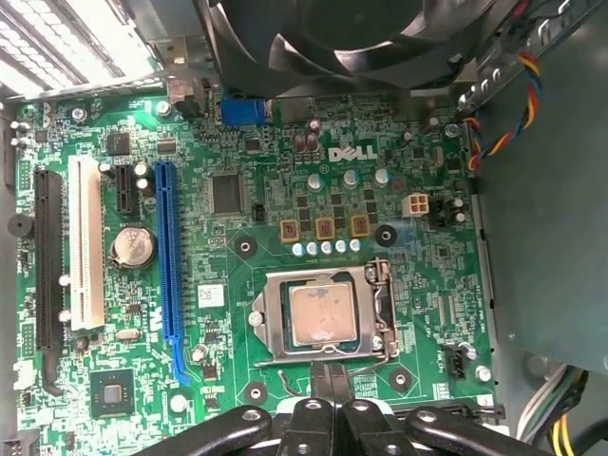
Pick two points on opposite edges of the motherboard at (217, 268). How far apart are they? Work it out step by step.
Actual size: about 24.4 cm
Edges: (17, 283), (478, 249)
Size in pixels = sqrt((478 - 17)^2 + (283 - 249)^2) = 462 px
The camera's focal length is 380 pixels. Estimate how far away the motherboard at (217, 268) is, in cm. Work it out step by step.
Depth = focal length * actual size / size in pixels = 380 * 24.4 / 462 = 20.1 cm
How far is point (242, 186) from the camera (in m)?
0.202
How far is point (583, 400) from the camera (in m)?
0.207
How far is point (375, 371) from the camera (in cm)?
19.4
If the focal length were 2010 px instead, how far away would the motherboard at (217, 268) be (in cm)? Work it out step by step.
Depth = focal length * actual size / size in pixels = 2010 * 24.4 / 462 = 106.2 cm
